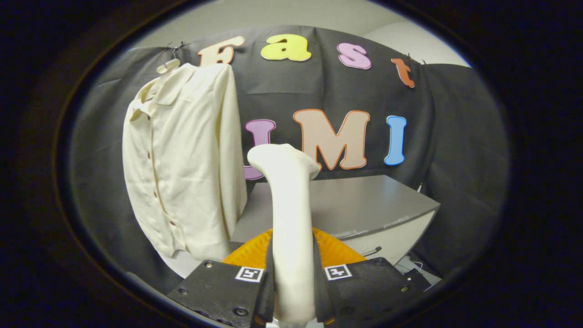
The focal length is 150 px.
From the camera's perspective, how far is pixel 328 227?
25.1 cm

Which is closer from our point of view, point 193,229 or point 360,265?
point 360,265

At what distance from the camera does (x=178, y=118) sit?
20.7 centimetres

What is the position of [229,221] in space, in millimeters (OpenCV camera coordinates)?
(-140, 125, 279)

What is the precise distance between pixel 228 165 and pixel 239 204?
114 millimetres

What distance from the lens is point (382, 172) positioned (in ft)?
2.346

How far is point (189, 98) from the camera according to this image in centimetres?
20.1

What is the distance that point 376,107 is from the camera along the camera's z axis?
600 mm

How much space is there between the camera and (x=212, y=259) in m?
0.249

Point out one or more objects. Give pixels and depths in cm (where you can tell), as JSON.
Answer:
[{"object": "grey table", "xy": [364, 205], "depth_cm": 31.5}, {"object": "garment steamer", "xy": [289, 219]}, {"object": "hanger", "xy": [167, 67]}]

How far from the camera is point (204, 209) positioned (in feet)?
0.792

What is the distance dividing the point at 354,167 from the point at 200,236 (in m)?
0.684

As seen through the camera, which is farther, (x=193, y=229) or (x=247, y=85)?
(x=247, y=85)

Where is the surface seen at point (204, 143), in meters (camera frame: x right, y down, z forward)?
(-0.162, -0.053, 0.226)

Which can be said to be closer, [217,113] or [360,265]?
[360,265]

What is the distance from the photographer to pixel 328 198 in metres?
0.368

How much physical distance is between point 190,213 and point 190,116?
0.723 ft

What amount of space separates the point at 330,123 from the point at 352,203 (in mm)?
420
